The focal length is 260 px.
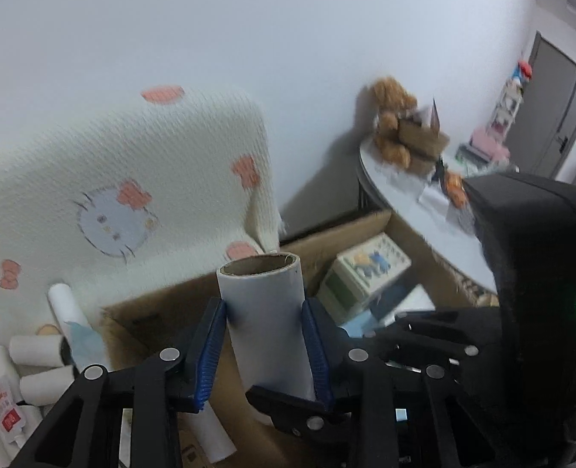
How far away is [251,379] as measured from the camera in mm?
113

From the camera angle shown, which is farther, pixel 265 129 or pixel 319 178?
pixel 319 178

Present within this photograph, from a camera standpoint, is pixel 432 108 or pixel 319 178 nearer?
pixel 432 108

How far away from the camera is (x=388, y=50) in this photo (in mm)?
547

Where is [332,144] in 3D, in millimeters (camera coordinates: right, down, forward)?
(123, -245, 686)

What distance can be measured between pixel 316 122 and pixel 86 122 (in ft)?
1.659

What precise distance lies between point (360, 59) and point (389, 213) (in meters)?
0.470

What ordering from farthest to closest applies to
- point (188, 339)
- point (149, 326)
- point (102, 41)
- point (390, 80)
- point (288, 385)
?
point (390, 80) → point (102, 41) → point (149, 326) → point (288, 385) → point (188, 339)

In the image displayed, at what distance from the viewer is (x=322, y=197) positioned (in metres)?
0.837

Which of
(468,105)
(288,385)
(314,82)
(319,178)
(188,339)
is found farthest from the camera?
(468,105)

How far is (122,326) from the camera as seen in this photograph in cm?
14.3

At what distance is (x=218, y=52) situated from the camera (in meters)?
0.337

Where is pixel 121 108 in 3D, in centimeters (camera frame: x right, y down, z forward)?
(-18.4, -14.4, 22.8)

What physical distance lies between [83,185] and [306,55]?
0.457 meters

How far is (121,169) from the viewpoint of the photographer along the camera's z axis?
25.4cm

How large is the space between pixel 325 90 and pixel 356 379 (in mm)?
600

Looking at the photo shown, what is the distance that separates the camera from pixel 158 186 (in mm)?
302

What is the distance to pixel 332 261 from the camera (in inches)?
10.35

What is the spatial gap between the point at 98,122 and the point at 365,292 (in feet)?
1.056

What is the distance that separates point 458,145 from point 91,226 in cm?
209.7

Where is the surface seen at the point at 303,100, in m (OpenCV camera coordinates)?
(0.038, -0.291, 0.524)

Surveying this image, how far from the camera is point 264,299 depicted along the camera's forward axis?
0.107 meters
